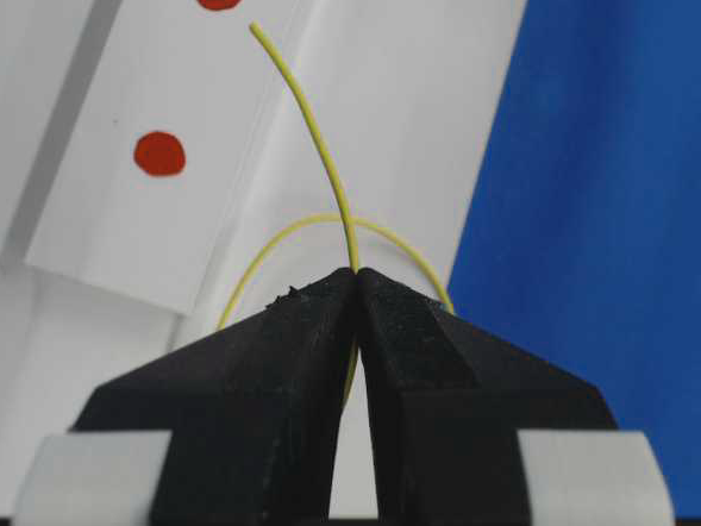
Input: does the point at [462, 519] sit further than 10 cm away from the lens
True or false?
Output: False.
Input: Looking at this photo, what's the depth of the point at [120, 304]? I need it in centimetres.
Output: About 27 cm.
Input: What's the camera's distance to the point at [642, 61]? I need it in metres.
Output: About 0.33 m.
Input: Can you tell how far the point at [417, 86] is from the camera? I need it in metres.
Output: About 0.31 m.
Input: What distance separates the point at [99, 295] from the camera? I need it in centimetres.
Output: About 27 cm.
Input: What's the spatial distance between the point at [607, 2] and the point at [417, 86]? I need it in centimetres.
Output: About 10 cm.
